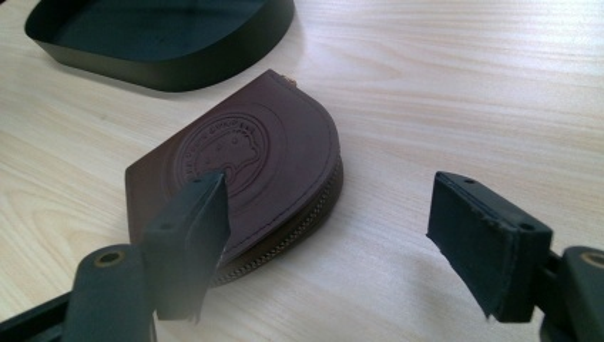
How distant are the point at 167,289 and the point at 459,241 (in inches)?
2.92

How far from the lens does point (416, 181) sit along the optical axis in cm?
15.2

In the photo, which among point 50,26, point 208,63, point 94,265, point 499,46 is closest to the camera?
point 94,265

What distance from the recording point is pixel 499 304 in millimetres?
70

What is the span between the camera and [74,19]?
1.167 feet

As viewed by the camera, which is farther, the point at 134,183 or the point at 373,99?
the point at 373,99

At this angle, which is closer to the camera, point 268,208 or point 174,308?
point 174,308

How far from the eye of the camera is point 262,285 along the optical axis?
0.473 ft

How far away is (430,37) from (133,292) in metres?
0.215

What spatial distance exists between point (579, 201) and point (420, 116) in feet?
0.259

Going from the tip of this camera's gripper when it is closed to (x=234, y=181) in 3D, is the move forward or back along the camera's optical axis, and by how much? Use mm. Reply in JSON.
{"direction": "forward", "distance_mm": 29}

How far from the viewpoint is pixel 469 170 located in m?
0.149

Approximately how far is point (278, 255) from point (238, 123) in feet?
0.227

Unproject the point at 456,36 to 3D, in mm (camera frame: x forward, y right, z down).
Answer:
(196, 99, -86)

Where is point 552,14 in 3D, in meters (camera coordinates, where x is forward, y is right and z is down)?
(0.186, 0.152, -0.094)

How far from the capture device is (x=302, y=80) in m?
0.209

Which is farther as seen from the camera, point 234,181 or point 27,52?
point 27,52

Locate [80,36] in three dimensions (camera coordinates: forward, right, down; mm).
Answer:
(330, -237, -144)

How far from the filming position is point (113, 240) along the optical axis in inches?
6.95

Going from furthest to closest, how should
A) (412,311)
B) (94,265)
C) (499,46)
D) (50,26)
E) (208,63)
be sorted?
(50,26) → (208,63) → (499,46) → (412,311) → (94,265)

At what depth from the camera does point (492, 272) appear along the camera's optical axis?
0.234 ft

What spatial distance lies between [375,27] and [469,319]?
189 mm

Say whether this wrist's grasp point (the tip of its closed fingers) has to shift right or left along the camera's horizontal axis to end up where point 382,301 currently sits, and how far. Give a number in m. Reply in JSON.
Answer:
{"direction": "right", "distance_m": 0.025}

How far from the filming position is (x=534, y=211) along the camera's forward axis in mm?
132

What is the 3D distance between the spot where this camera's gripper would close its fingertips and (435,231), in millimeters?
39

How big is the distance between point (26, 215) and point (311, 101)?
0.204 m

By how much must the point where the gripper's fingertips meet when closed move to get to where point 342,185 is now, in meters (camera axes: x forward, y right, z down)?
(0.048, 0.012, 0.001)
